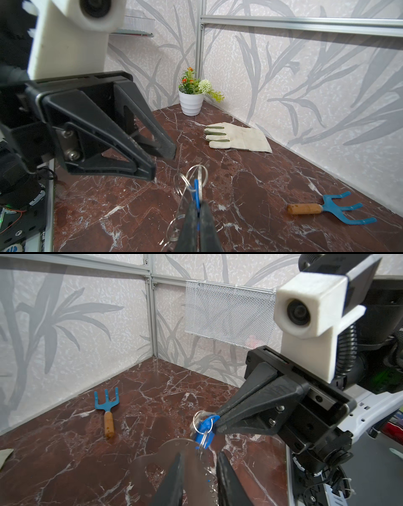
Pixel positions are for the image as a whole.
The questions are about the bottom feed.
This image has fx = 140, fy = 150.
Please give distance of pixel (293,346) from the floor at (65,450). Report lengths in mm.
524 millimetres

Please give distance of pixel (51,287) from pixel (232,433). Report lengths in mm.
617 millimetres

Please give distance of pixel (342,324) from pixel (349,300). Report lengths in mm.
14 millimetres

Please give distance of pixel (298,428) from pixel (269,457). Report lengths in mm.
329 millimetres

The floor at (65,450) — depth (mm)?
358 millimetres

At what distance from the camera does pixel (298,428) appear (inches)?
5.7 inches

